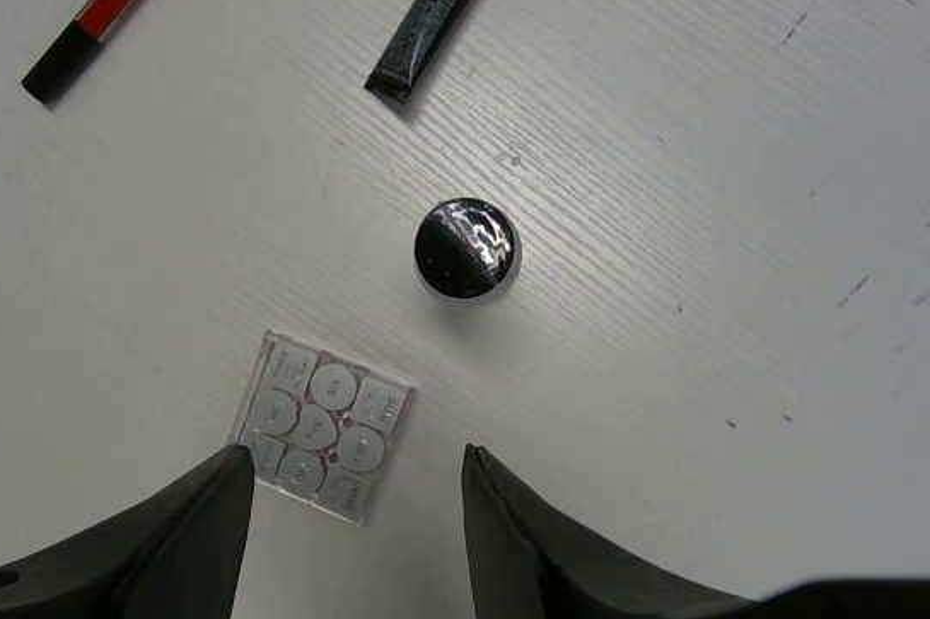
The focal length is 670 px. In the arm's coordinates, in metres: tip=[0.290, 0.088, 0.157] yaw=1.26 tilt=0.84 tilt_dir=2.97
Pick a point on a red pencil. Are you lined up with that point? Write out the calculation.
Red pencil: at (82, 40)
Going straight down, the gripper lands at: (421, 405)
Gap right in the image ≈ -0.152 m
Gap up in the image ≈ 0.161 m
Image right, in the arm's axes = (cos(yaw), sin(yaw)) = (cos(1.26), sin(1.26)) = (0.306, 0.952)
Image up, in the arm's axes = (-sin(yaw), cos(yaw)) = (-0.952, 0.306)
Move = gap right * image right + gap up * image up = -0.152 * (0.306, 0.952) + 0.161 * (-0.952, 0.306) = (-0.200, -0.095) m
New position = tip + move = (0.290, 0.088) + (-0.200, -0.095) = (0.090, -0.007) m
Length of the move = sqrt((-0.200)^2 + (-0.095)^2) = 0.221 m
Lined up (within 0.02 m)? 0.221 >= 0.02, so no
